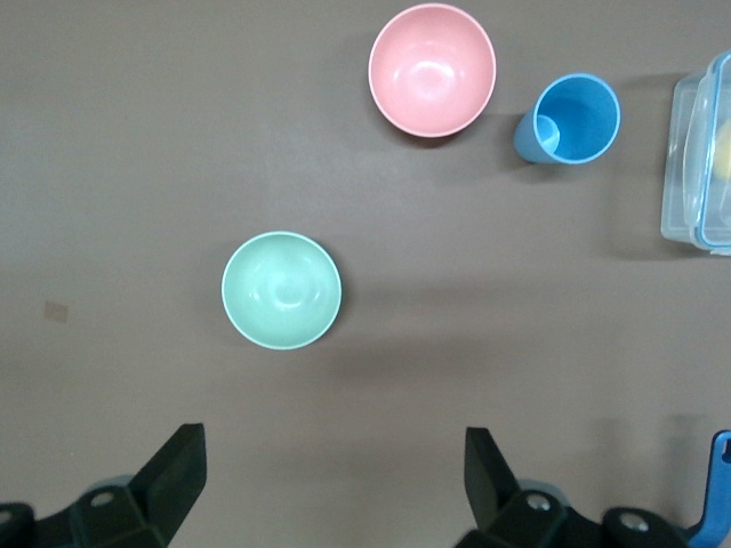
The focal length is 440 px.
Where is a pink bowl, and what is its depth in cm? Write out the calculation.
Position in the image: (432, 56)
Endpoints: (369, 70), (495, 70)
Size in pixels = 495 − 369 = 126 px
Physical size ≈ 13.5 cm
Distance from the camera = focal length × physical size / size in pixels = 440 × 13.5 / 126 = 47.1 cm
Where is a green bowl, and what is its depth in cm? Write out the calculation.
Position in the image: (280, 285)
Endpoints: (222, 290), (340, 290)
Size in pixels = 340 − 222 = 118 px
Physical size ≈ 13.7 cm
Distance from the camera = focal length × physical size / size in pixels = 440 × 13.7 / 118 = 51.1 cm
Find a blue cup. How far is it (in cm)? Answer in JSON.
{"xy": [569, 126], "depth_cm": 49.5}
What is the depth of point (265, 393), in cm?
57.1
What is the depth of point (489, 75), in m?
0.474
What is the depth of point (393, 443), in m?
0.576
